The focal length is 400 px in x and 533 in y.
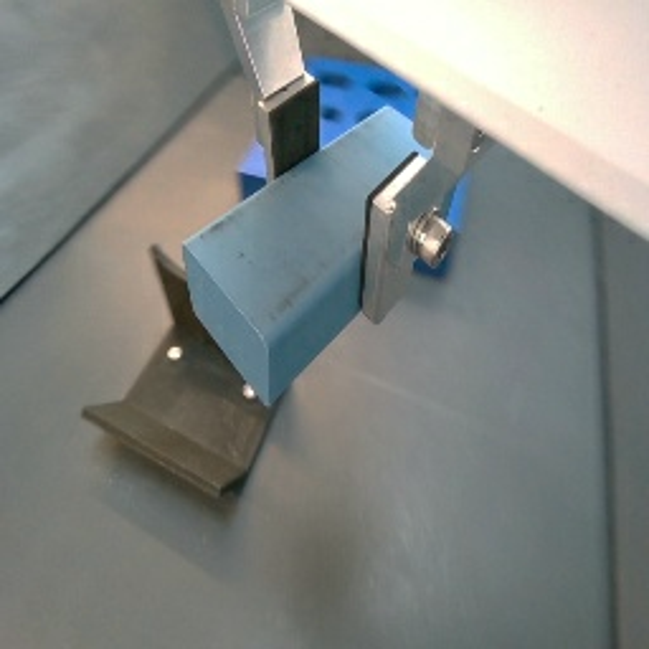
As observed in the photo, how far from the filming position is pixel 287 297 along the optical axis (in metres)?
0.108

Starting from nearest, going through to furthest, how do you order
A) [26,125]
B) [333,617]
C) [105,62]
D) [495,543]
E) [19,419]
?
[333,617] → [495,543] → [19,419] → [26,125] → [105,62]

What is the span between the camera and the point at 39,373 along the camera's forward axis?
349mm

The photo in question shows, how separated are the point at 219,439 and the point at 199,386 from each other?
4.4 centimetres

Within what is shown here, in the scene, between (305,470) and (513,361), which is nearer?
(305,470)

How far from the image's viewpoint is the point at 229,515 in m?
0.284

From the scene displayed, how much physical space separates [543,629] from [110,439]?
1.065 ft

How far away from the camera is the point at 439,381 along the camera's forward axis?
1.113 ft

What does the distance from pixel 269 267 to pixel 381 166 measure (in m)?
0.054

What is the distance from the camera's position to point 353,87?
506 mm

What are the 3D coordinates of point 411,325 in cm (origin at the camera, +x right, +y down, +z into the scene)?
(8.9, 0.1, 37.2)

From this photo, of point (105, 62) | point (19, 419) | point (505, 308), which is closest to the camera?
point (19, 419)

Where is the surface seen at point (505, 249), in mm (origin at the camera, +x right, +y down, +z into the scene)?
(203, -60, 423)

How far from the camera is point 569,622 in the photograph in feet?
0.811

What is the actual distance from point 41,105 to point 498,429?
0.539 m

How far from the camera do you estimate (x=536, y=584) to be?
25.8cm

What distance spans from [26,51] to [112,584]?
45.2 centimetres

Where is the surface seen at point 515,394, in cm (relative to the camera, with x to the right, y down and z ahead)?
(16.8, 4.4, 33.2)

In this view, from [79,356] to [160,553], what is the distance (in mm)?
170

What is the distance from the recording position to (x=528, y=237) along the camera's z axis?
0.432 m

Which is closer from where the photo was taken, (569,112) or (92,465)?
(569,112)

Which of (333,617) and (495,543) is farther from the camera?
(495,543)

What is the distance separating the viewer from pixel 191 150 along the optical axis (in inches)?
20.85
